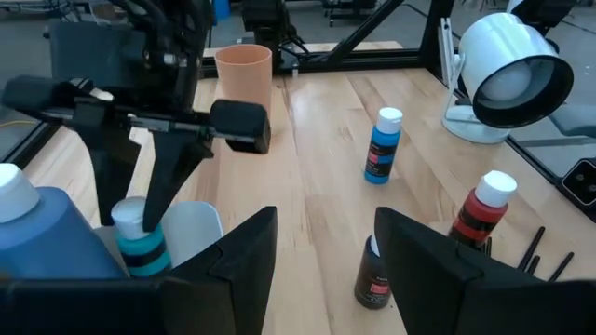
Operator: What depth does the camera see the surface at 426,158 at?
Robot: 439 mm.
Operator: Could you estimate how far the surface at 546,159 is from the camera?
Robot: 450 mm.
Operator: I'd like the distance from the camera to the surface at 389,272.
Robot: 94 mm.
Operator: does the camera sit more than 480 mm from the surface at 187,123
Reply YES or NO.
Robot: NO.
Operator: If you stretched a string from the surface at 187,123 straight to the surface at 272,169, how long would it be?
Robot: 221 mm.
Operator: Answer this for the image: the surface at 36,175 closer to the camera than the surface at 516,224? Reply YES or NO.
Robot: NO.
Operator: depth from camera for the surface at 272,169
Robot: 421 mm.
